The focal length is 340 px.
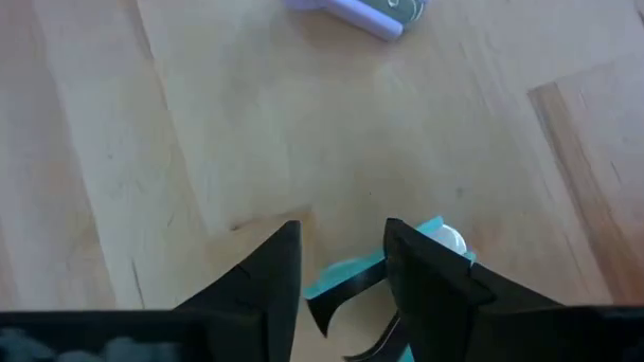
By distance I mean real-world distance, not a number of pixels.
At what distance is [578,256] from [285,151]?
4.38 inches

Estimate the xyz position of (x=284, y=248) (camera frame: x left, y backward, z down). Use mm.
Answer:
(9, -84, 16)

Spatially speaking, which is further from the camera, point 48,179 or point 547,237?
point 48,179

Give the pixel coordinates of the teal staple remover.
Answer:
(434, 234)

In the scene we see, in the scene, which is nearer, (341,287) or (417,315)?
(417,315)

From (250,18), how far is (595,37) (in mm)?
129

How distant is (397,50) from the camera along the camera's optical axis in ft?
0.431

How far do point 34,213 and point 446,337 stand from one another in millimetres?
173

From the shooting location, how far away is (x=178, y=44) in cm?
14.4

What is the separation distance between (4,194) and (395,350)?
0.180m

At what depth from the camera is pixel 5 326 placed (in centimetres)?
3.3

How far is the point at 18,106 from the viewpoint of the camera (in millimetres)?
154

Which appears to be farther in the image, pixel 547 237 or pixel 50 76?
pixel 50 76

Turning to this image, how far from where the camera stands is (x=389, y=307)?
12.7 centimetres

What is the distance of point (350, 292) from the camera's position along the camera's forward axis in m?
0.125

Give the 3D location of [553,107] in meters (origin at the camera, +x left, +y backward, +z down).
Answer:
(-0.083, -0.122, -0.026)

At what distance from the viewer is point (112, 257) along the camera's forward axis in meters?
0.143

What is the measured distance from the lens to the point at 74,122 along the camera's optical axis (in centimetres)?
14.9
